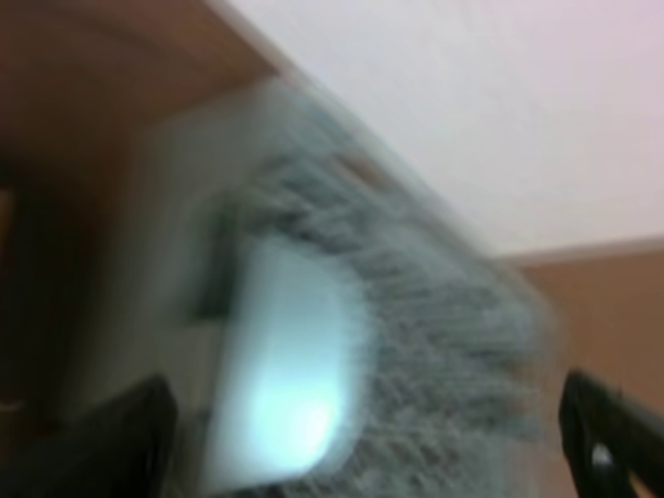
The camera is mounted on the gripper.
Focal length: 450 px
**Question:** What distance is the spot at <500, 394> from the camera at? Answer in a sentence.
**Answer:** Its depth is about 54.6 cm.

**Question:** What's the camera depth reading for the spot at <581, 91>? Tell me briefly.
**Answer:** 36.6 cm.

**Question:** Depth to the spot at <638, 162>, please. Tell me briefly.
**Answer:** Somewhere near 44.4 cm.

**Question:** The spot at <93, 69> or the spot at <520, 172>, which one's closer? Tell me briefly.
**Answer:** Looks like the spot at <93, 69>.

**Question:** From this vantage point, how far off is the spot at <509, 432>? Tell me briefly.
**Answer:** 52.5 cm or so.

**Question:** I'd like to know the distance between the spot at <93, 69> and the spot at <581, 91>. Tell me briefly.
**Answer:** Estimated: 36.3 cm.

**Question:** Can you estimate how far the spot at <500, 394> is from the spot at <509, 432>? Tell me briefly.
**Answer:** ~4.4 cm

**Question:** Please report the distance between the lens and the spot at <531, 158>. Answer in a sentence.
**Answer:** It's roughly 45.8 cm from the lens.

